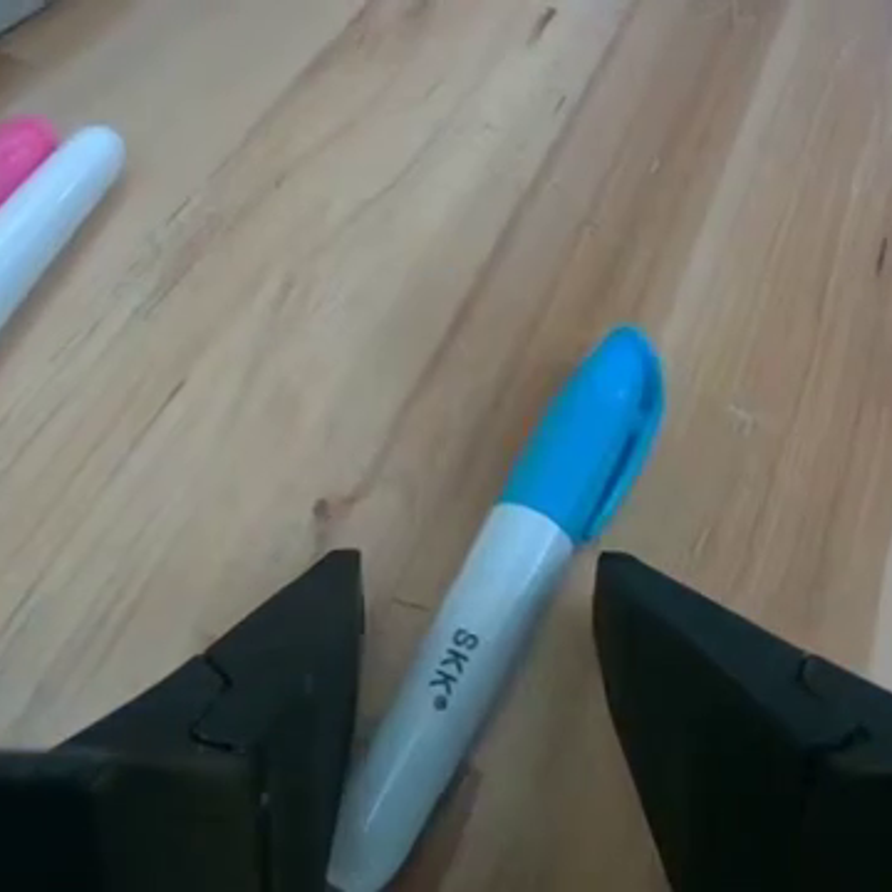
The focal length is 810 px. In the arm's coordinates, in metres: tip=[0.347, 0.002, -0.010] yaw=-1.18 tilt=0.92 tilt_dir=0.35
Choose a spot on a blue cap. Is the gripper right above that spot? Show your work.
Blue cap: pixel (581, 444)
Spot straight below the gripper: (483, 594)
Gap right in the picture ≈ 0.015 m
Gap up in the picture ≈ 0.021 m
Picture right, in the arm's axes = (cos(yaw), sin(yaw)) = (cos(-1.18), sin(-1.18)) = (0.381, -0.925)
Picture up, in the arm's axes = (-sin(yaw), cos(yaw)) = (0.925, 0.381)
Move = gap right × picture right + gap up × picture up = 0.015 × (0.381, -0.925) + 0.021 × (0.925, 0.381) = (0.025, -0.006) m
Target = tip + move = (0.347, 0.002) + (0.025, -0.006) = (0.372, -0.004) m
Distance to move = √(0.025² + (-0.006)²) = 0.026 m
Lined up (within 0.02 m)? 0.026 ≥ 0.02, so no
